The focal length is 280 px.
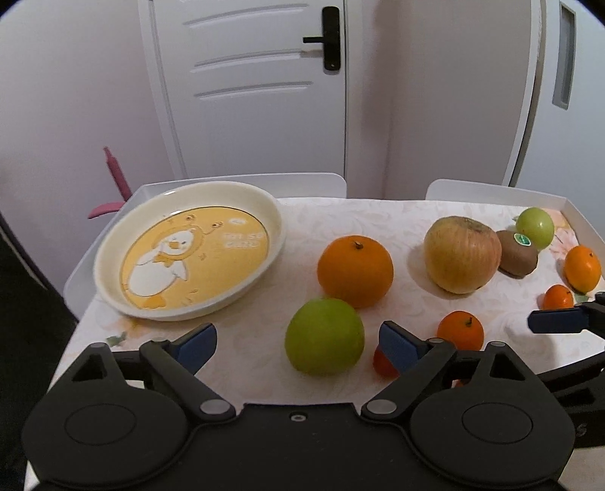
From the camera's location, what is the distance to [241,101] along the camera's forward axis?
1.023m

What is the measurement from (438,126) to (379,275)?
24.84 inches

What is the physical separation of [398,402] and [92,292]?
0.979 feet

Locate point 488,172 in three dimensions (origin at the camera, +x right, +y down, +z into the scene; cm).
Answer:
(35.3, -16.7, 42.0)

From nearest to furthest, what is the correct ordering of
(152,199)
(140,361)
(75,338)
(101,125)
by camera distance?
1. (140,361)
2. (75,338)
3. (152,199)
4. (101,125)

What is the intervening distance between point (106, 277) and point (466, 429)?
0.291m

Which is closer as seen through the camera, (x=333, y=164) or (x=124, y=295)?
(x=124, y=295)

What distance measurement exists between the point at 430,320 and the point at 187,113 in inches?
48.99

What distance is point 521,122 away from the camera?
299 millimetres

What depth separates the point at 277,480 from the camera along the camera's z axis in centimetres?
4.0

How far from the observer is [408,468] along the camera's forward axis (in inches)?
1.59

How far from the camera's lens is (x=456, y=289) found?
215 mm

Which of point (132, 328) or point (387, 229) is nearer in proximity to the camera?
point (132, 328)

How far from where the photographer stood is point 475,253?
0.630 feet

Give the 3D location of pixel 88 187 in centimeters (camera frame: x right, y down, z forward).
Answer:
(-66.7, -23.7, 69.3)

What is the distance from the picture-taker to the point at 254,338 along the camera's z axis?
21.5 cm

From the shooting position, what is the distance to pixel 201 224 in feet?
1.036

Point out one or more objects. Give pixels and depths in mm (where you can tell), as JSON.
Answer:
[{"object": "small red fruit", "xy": [382, 363]}, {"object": "white door", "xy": [249, 87], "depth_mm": 977}, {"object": "cream plate", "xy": [113, 241], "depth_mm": 267}]
